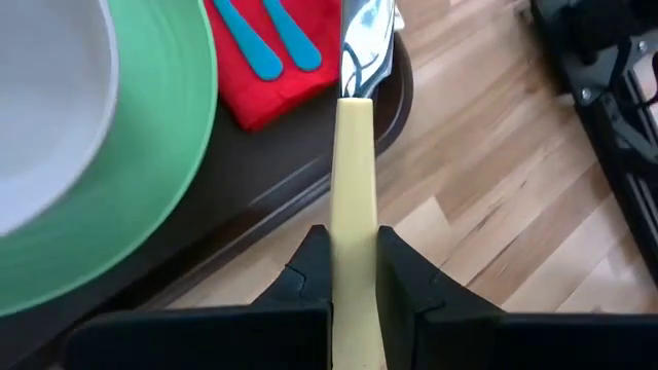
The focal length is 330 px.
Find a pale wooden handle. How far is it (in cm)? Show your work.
Pixel: (353, 227)
Edges: (331, 234), (375, 233)
Size in pixels = sqrt((375 - 331)^2 + (234 - 233)^2) = 44 px
Real size: about 1.3 cm
Distance from the camera = focal length * real size / size in pixels = 330 * 1.3 / 44 = 9.8 cm
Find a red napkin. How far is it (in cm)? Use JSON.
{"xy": [259, 99], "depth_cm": 22.8}
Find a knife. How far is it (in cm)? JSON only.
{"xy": [355, 178], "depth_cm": 9.9}
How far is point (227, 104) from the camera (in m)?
0.223
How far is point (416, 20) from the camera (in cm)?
29.3
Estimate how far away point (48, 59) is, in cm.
18.5
